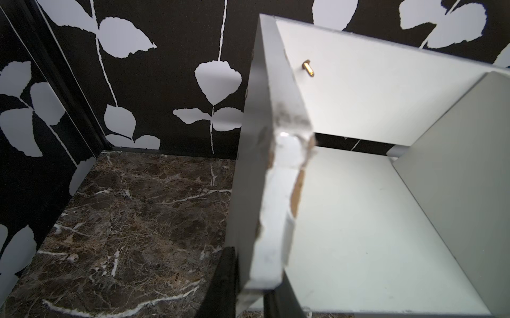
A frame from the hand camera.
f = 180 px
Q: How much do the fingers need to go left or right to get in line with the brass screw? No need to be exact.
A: 4 centimeters to the right
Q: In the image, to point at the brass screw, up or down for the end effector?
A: up
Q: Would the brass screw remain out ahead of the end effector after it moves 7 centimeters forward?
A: yes
